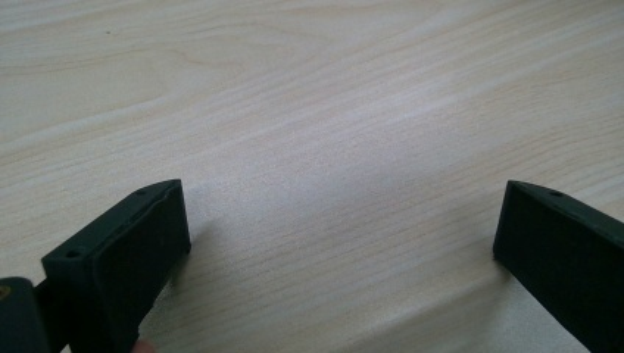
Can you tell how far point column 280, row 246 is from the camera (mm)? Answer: 99
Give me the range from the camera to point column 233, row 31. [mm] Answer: 140
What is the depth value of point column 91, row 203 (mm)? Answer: 105
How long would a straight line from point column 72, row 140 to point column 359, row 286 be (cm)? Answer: 11.4
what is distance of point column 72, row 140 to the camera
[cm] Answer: 11.6
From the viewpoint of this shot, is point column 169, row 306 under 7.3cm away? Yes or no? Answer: no
